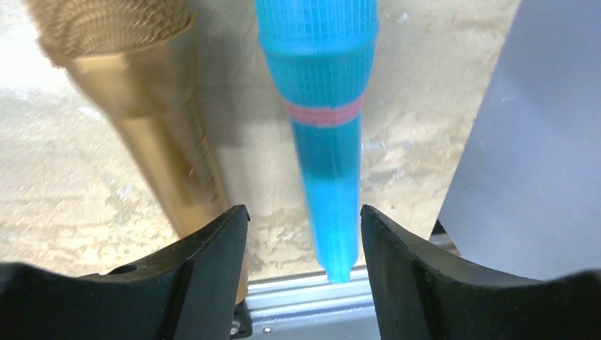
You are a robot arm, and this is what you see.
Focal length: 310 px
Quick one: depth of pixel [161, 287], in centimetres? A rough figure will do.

6cm.

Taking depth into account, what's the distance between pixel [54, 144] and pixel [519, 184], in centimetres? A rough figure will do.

27cm.

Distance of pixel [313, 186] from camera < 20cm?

Yes.

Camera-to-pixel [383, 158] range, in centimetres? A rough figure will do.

20cm.

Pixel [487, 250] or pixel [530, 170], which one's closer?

Pixel [530, 170].

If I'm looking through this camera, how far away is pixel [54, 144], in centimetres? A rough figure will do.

16cm.

